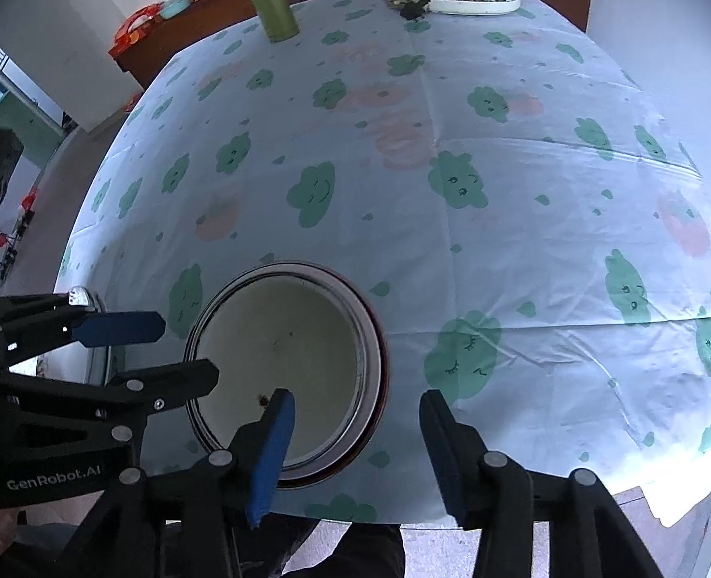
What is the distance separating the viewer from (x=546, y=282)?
0.669 feet

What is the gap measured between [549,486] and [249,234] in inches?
11.04

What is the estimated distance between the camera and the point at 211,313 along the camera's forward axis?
0.579 ft

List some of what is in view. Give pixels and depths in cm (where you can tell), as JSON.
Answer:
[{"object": "green tumbler", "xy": [274, 4]}, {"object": "cream bowl", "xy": [289, 351], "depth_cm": 20.4}]

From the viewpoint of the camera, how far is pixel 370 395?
0.141 metres

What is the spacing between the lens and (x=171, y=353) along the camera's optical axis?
250mm

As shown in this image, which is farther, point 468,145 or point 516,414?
point 468,145

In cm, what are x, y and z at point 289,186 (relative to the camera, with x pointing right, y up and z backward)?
(-6.2, 9.8, -28.6)

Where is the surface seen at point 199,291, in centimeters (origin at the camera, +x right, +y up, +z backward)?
(-14.3, -0.1, -26.7)

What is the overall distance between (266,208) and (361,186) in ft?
0.294

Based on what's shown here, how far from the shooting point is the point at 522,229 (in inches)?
8.73

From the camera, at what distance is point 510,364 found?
19.0 cm

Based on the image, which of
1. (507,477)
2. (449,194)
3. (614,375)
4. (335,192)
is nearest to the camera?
(507,477)

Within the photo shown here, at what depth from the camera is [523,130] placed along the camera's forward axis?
0.258 metres

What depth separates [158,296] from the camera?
278 mm

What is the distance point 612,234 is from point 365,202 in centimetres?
21.9

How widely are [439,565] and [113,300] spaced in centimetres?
116.1

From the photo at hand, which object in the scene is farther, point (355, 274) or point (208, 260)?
point (208, 260)
